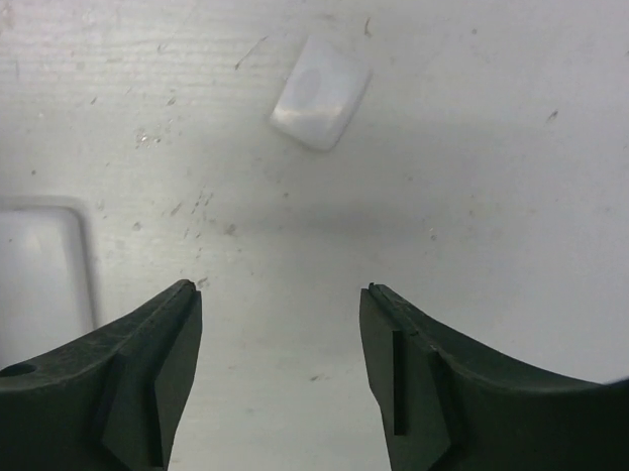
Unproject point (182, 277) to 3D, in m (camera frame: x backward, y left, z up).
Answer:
(-0.235, 0.072, -0.023)

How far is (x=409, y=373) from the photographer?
100 millimetres

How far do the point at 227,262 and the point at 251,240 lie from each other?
18 mm

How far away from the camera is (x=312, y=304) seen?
0.25 m

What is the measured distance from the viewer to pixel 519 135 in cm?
24.2

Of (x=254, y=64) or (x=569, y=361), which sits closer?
(x=254, y=64)

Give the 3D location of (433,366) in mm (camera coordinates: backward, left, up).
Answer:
(-84, -22, -25)

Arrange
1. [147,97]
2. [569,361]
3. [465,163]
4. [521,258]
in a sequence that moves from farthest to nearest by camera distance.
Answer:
[569,361] > [521,258] > [465,163] > [147,97]

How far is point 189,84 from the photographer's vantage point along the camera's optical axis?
0.21m

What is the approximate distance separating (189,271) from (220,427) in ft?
0.34

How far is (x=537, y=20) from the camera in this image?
22.6 cm

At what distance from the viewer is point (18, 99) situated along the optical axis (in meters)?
0.20

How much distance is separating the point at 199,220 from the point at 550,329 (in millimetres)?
224

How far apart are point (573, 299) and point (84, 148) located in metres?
0.29

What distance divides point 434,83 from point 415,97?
0.01 metres

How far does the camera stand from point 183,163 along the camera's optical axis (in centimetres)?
21.8

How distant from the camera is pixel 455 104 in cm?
23.2

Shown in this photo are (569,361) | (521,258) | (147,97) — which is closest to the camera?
(147,97)

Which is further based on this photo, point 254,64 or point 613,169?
point 613,169

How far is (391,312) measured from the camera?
11.7 cm

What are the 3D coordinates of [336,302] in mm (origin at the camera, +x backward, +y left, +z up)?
(-253, -12, -38)

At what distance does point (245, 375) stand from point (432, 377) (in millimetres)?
192

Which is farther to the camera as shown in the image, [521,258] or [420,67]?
[521,258]
